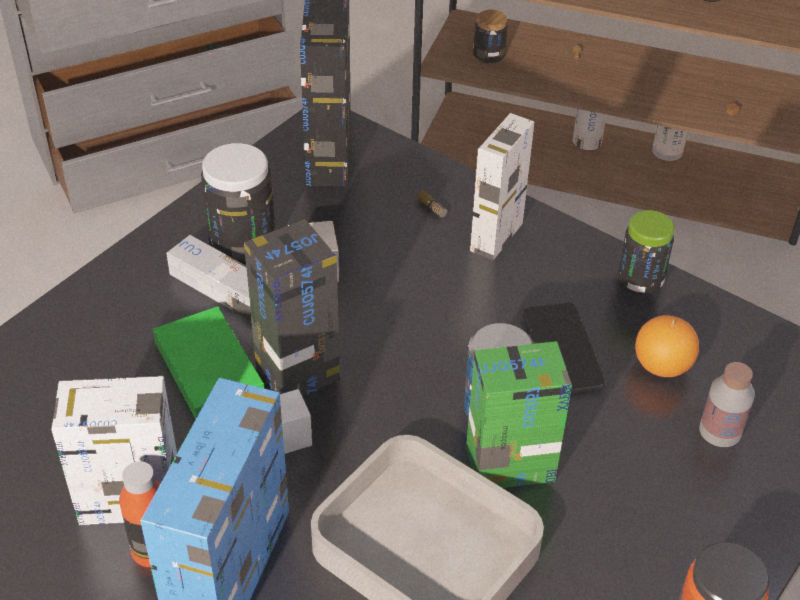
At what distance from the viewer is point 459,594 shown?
127.2 cm

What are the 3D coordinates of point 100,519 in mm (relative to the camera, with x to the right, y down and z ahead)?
(-320, 234, 1323)

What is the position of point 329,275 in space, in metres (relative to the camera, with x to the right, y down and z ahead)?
(-0.077, -0.027, 1.348)

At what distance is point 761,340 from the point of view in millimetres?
1537

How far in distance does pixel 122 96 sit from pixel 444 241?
1138 millimetres

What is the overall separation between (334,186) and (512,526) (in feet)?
1.990

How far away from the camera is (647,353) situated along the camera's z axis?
1.458m

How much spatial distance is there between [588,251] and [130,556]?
718 mm

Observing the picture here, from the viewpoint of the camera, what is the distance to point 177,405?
4.747ft

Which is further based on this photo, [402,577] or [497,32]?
[497,32]

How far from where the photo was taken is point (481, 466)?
1336mm

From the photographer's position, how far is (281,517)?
1.316 meters

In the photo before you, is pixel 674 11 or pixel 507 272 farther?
pixel 674 11

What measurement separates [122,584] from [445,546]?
33.8 centimetres

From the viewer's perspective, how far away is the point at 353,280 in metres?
1.600

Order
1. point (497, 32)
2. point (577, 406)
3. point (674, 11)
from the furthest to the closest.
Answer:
point (497, 32) > point (674, 11) > point (577, 406)

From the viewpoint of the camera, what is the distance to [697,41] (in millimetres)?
3142
